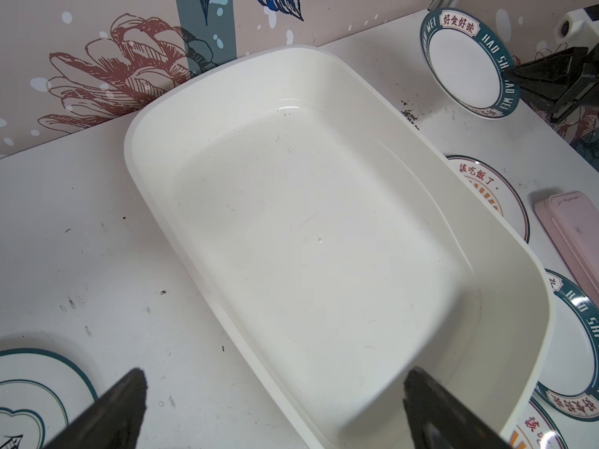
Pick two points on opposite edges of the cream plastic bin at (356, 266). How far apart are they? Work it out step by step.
Physical size ≈ 45.7 cm
Edge pixels: (221, 66), (443, 383)
Size in the image = sqrt((443 - 221)^2 + (383 - 66)^2) = 387 px
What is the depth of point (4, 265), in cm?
30.2
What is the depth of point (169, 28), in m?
0.36
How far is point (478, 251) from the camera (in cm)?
35.2
